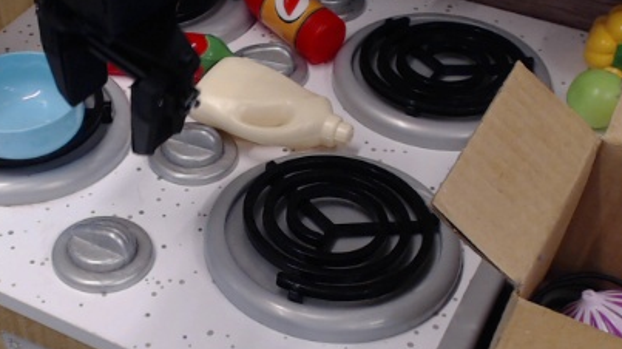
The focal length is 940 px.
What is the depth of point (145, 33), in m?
0.42
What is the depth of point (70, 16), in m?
0.45
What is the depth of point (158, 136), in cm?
45.8
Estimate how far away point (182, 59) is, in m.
0.41
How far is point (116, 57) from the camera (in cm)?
43.6
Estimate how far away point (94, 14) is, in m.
0.41
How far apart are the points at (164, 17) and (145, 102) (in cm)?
3.9
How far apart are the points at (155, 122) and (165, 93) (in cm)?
1.6
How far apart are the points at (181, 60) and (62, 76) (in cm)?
8.7
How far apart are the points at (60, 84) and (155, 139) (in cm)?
6.5
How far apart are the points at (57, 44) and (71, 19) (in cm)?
1.4
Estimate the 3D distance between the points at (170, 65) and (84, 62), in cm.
8.4
